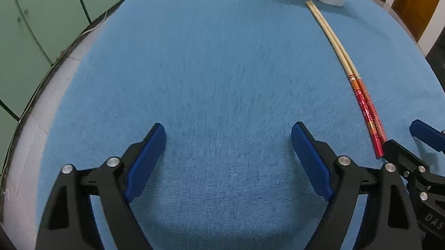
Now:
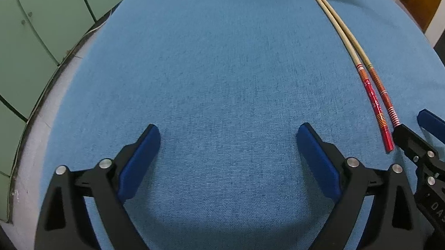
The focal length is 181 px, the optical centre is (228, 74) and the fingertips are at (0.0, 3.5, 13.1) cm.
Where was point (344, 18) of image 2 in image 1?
[337, 30]
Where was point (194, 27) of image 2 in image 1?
[193, 36]
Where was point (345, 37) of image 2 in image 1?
[338, 48]
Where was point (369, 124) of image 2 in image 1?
[359, 131]
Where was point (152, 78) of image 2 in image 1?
[152, 85]
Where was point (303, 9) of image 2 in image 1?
[298, 20]
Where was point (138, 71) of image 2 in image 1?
[138, 78]
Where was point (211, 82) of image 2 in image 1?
[210, 91]
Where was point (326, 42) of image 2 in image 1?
[320, 53]
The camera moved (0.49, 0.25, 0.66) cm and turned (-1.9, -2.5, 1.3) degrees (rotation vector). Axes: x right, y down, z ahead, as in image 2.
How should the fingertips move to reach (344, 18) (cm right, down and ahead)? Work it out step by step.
In image 1: (337, 30)
Lens distortion: too large to triangulate
Estimated depth ≈ 19.5 cm
Right of the camera ≈ 15.4 cm
Down from the camera ≈ -7.4 cm
From the fingertips = (right, down, depth) − fingertips = (15.4, -7.4, 19.5) − (0.0, 3.5, 13.1) = (15.4, -10.9, 6.4) cm
Would closing now pinch that exact spot? no
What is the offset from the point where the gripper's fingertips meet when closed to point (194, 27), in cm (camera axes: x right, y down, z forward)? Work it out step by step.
In image 1: (193, 36)
Lens distortion: small
With the camera's turn undone = (193, 36) rotated by (1.9, 2.5, -1.3) degrees = (200, 31)
Shift in x = 200 − 194 = 6 px, too small to triangulate
Estimated depth ≈ 18.1 cm
Right of the camera ≈ -3.5 cm
Down from the camera ≈ -4.9 cm
From the fingertips = (right, down, depth) − fingertips = (-3.5, -4.9, 18.1) − (0.0, 3.5, 13.1) = (-3.5, -8.4, 5.0) cm
Would closing now pinch that exact spot? no
